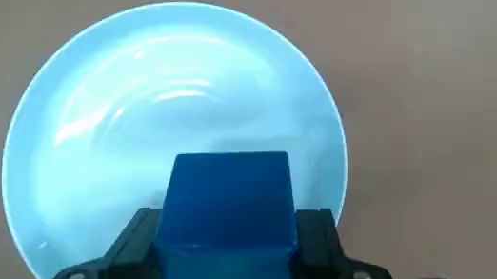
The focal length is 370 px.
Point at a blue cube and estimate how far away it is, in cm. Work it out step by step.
Position in the image: (229, 216)
Edge pixels: (155, 241), (297, 237)
Size in pixels = √((297 − 155)² + (241 − 237)²) = 142 px
True size ≈ 4.4 cm
Depth = focal length × true size ÷ size in pixels = 370 × 4.4 ÷ 142 = 11.5 cm
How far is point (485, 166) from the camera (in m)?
0.267
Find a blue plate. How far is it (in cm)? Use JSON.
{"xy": [140, 113], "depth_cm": 21.3}
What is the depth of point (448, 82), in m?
0.261
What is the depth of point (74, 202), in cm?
20.4
